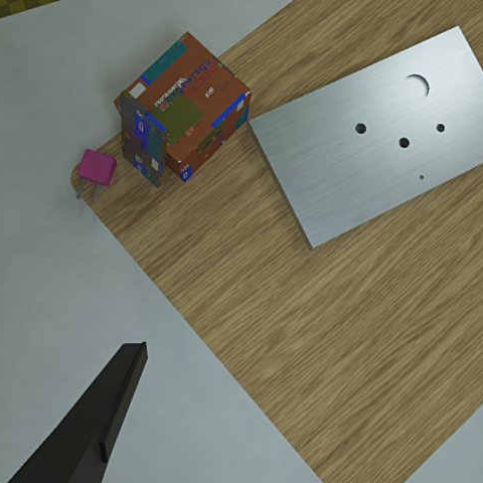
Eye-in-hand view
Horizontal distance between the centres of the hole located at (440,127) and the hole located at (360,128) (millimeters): 73 millimeters
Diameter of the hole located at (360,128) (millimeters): 10 millimeters
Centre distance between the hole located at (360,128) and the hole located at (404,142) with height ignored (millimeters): 41 millimeters
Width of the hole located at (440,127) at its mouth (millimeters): 8 millimeters
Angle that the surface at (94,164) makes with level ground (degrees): 0°
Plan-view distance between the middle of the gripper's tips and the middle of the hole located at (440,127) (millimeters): 236 millimeters
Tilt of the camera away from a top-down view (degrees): 7°
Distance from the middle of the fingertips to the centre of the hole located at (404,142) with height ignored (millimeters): 201 millimeters
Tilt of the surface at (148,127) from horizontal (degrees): 76°
